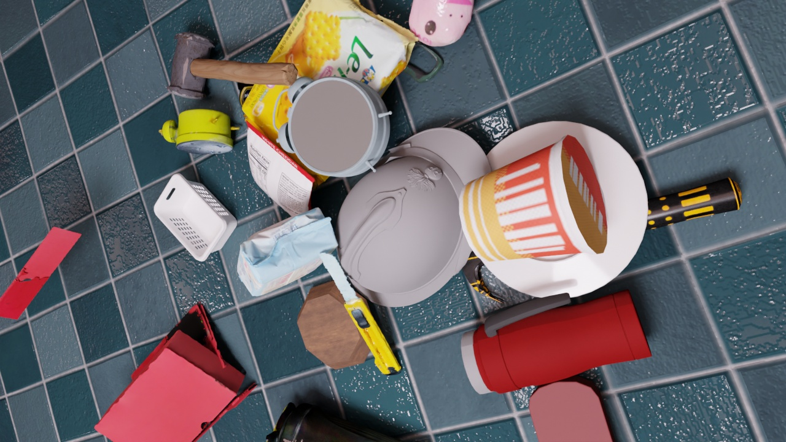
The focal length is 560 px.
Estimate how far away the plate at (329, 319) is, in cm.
79.9
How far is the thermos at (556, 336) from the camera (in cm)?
65.1
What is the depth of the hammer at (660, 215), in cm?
66.2
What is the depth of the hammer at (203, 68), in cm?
78.5
